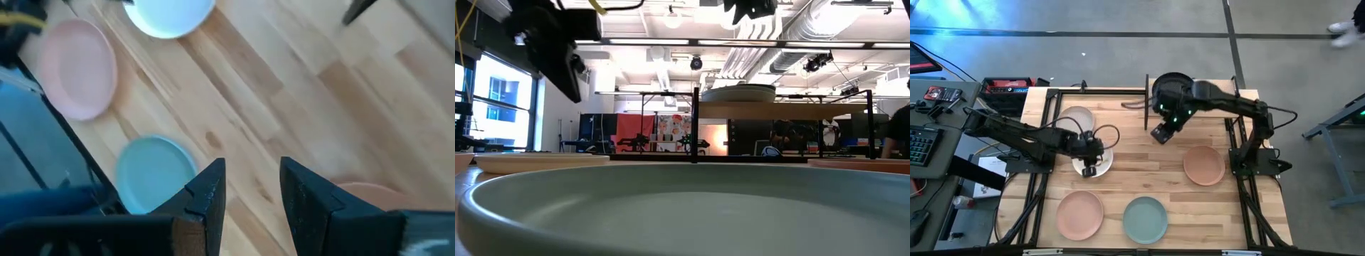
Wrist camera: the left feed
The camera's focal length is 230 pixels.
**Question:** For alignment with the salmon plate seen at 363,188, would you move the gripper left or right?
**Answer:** right

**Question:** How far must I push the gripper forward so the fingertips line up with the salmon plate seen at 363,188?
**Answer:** 8 inches

